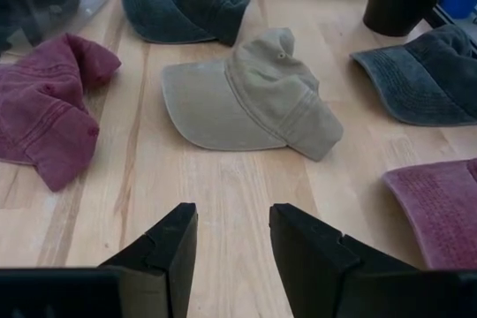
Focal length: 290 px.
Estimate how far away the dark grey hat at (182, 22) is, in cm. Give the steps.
Real size ≈ 16.6 cm
Edge pixels: (131, 22), (240, 22)
Apparent size = 240 - 131 = 109 px
Depth = focal length * real size / apparent size = 290 * 16.6 / 109 = 44.2 cm
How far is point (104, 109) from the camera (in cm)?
35.2
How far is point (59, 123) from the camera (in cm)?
26.7
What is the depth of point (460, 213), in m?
0.24
